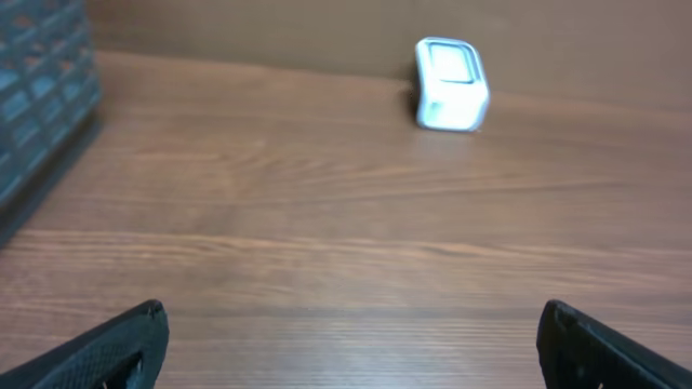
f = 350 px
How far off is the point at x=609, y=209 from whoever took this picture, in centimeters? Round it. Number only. 43
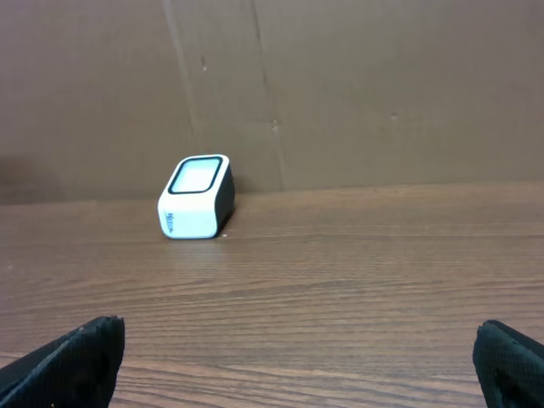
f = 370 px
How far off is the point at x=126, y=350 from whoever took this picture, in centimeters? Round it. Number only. 37
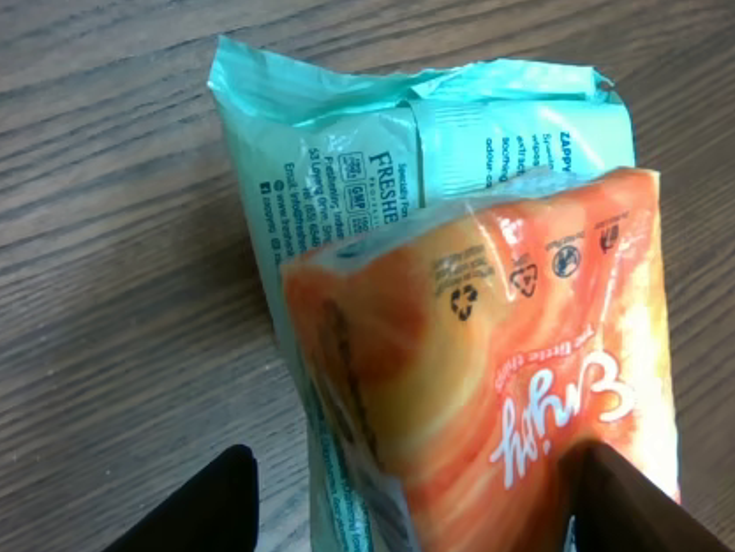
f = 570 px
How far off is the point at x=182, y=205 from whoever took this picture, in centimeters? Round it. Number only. 19
